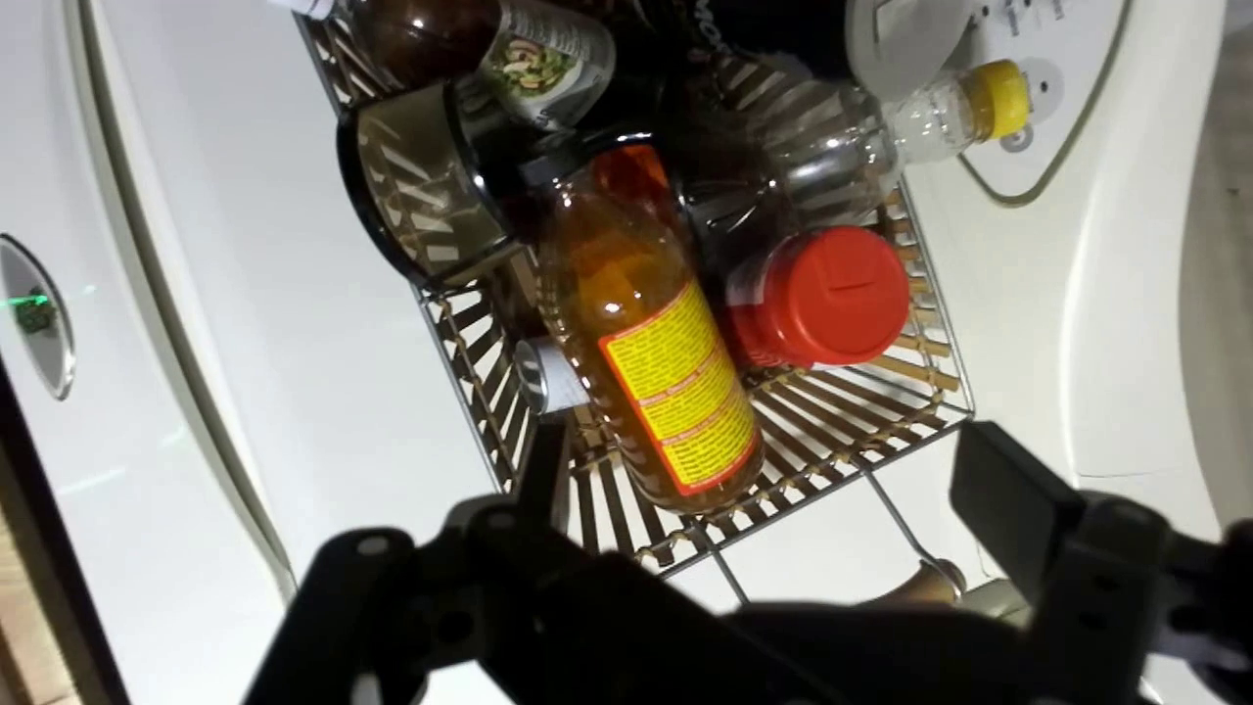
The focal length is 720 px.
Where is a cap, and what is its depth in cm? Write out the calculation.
Location: (1002, 76)
Opposite edges: (995, 62), (1013, 132)
Size in pixels = sqrt((1013 - 995)**2 + (132 - 62)**2) = 72 px
Physical size ~ 3.3 cm
Distance from the camera = focal length * physical size / size in pixels = 720 * 3.3 / 72 = 33.0 cm
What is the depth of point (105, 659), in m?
0.423
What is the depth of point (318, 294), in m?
0.403
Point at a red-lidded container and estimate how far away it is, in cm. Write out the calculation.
Location: (815, 292)
Opposite edges: (728, 304), (908, 291)
Size in pixels = sqrt((908 - 728)**2 + (304 - 291)**2) = 180 px
Physical size ~ 8.3 cm
Distance from the camera = focal length * physical size / size in pixels = 720 * 8.3 / 180 = 33.2 cm
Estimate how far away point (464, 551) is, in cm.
11.3
